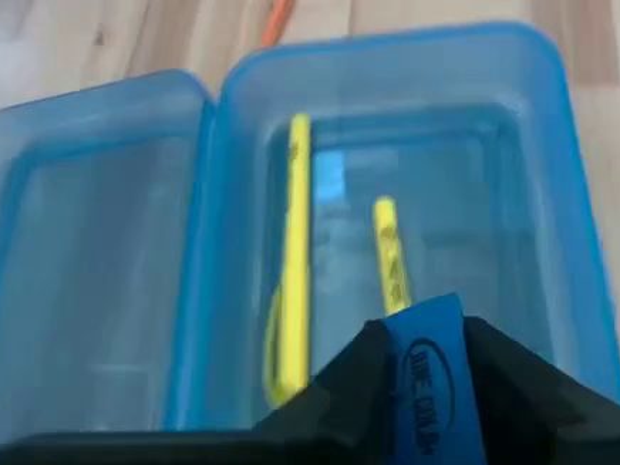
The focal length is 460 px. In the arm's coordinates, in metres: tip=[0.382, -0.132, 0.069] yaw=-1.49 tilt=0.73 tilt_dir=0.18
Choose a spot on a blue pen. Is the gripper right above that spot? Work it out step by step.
Blue pen: at (427, 388)
Going straight down, the gripper lands at: (422, 341)
Error right in the picture ~ 0.000 m
Error up in the picture ~ -0.013 m
Picture right, in the arm's axes = (cos(yaw), sin(yaw)) = (cos(-1.49), sin(-1.49)) = (0.081, -0.997)
Picture up, in the arm's axes = (-sin(yaw), cos(yaw)) = (0.997, 0.081)
Move = error right * picture right + error up * picture up = 0.000 * (0.081, -0.997) + (-0.013) * (0.997, 0.081) = (-0.013, -0.001) m
Target = tip + move = (0.382, -0.132) + (-0.013, -0.001) = (0.369, -0.133) m
Distance to move = sqrt((-0.013)**2 + (-0.001)**2) = 0.013 m
Lined up (within 0.02 m)? 0.013 < 0.02, so yes
